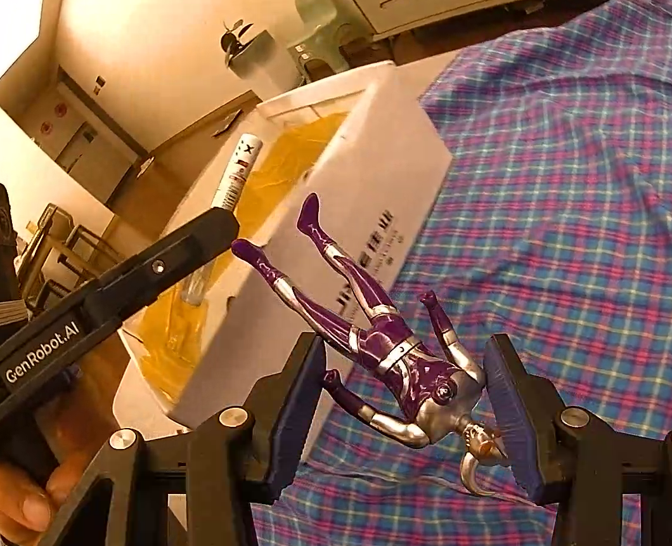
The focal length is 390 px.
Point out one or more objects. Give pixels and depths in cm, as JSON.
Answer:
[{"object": "figurine", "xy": [385, 351], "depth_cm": 11.5}]

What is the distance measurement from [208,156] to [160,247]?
2.928 meters

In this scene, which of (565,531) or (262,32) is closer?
(565,531)

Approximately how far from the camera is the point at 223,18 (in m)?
2.211

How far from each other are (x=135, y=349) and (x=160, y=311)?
78 millimetres

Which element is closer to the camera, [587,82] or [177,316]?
[587,82]

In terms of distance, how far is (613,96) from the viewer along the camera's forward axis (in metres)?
0.263

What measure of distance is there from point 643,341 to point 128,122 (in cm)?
552.9

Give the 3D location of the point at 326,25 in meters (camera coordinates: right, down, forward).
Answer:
(-0.098, -1.258, 1.723)

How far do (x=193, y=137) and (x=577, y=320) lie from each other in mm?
3922

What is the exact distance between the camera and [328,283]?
0.259 m

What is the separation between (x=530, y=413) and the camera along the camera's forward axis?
7.5 centimetres

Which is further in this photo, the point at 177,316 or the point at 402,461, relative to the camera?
the point at 177,316

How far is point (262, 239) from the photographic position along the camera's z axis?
1.566 ft

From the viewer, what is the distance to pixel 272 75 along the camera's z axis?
2176mm

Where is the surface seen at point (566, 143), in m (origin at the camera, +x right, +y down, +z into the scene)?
(0.192, -0.109, 0.274)

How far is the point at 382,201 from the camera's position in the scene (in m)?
0.289

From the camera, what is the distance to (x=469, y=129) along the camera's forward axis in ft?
1.195
